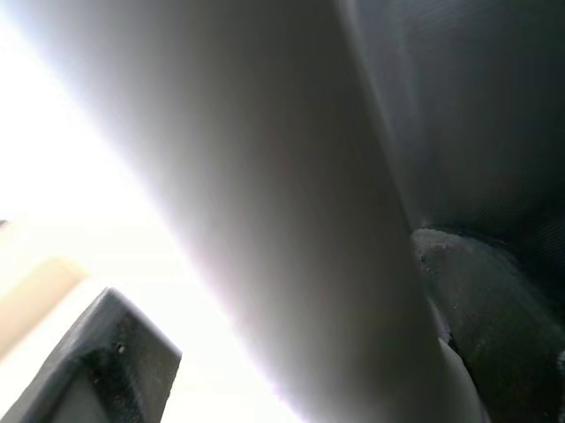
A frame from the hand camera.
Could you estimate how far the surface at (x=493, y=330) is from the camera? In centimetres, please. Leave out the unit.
6.4
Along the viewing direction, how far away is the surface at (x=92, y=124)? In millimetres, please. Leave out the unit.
97
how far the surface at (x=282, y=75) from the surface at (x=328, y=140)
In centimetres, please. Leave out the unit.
1.6
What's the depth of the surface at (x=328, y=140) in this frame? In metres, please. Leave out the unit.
0.073
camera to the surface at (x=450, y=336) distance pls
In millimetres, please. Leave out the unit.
72
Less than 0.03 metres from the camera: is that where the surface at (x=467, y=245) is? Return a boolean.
False
